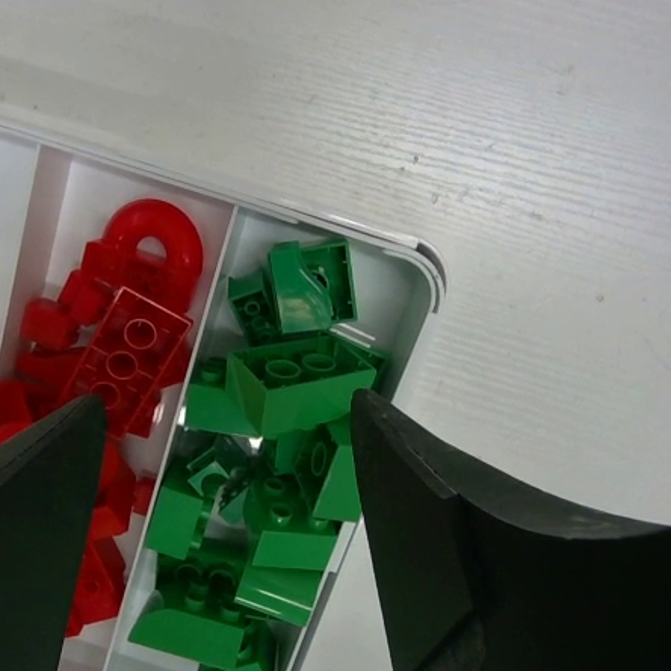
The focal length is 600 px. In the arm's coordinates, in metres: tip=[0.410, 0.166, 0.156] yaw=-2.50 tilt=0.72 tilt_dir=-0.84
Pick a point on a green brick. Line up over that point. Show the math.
Green brick: pixel (290, 384)
Where the gripper would land: (252, 343)
Offset right in the image ≈ 0.015 m
Offset up in the image ≈ -0.012 m
Image right, in the arm's axes = (cos(yaw), sin(yaw)) = (cos(-2.50), sin(-2.50)) = (-0.801, -0.598)
Image up, in the arm's axes = (-sin(yaw), cos(yaw)) = (0.598, -0.801)
Move = offset right * image right + offset up * image up = 0.015 * (-0.801, -0.598) + (-0.012) * (0.598, -0.801) = (-0.019, 0.001) m
Goal = tip + move = (0.410, 0.166) + (-0.019, 0.001) = (0.391, 0.167) m
Distance to move = sqrt((-0.019)^2 + 0.001^2) = 0.019 m
Lined up already (within 0.02 m)? 0.019 < 0.02, so yes
